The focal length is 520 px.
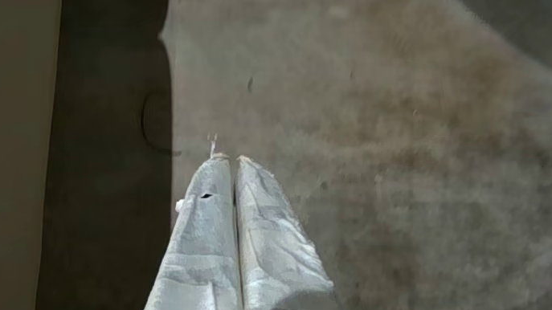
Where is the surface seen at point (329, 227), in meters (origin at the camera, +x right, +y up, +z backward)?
(0.065, -0.095, -0.687)

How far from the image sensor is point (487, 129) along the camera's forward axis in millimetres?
771

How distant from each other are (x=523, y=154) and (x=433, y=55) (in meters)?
0.181

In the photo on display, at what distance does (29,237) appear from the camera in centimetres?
41.0

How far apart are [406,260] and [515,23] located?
15.25 inches

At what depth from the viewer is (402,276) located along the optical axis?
27.07 inches

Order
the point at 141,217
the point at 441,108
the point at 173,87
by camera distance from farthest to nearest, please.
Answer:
the point at 441,108, the point at 173,87, the point at 141,217

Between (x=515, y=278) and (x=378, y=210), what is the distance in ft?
0.633

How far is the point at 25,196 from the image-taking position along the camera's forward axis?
0.387 meters

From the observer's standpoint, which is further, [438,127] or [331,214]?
[438,127]

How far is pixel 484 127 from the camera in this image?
0.771 meters

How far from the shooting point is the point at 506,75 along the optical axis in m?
0.802

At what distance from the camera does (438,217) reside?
0.720 meters

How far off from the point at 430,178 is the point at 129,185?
39.7cm

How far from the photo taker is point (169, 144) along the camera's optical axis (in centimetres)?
67.7

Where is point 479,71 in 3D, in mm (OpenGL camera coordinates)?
(276, 112, -795)

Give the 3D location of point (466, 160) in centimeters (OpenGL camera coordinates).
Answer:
(24.9, -1.0, -75.1)

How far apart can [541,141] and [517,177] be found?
0.212ft

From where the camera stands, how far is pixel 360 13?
0.788 m

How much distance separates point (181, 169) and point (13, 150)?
1.075 ft

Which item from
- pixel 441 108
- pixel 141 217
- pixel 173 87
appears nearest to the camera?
pixel 141 217

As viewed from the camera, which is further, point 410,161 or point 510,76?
point 510,76

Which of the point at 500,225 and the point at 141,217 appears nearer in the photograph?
the point at 141,217
